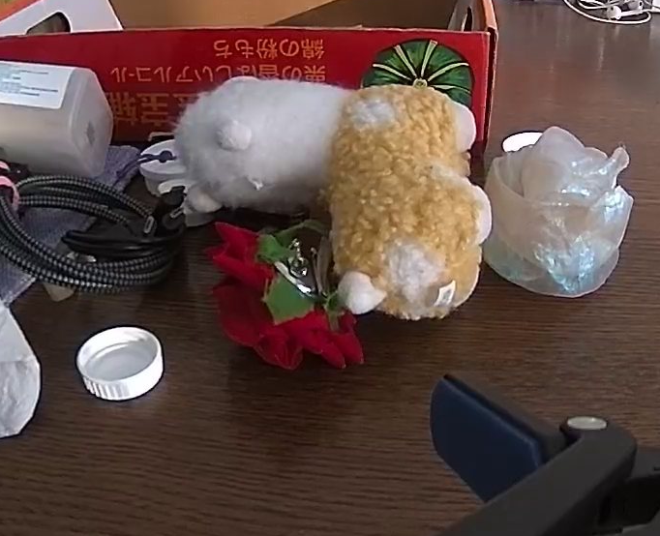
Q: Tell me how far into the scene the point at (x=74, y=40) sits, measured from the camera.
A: About 36.4 cm from the camera.
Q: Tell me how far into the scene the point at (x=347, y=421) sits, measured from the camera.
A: About 23.0 cm from the camera.
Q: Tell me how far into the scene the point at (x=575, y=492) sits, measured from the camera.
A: About 7.7 cm from the camera.
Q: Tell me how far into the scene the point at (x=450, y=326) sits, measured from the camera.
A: About 26.8 cm from the camera.
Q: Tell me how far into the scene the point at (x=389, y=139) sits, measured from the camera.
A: About 25.8 cm from the camera.
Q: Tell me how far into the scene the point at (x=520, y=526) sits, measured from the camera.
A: About 7.1 cm from the camera.
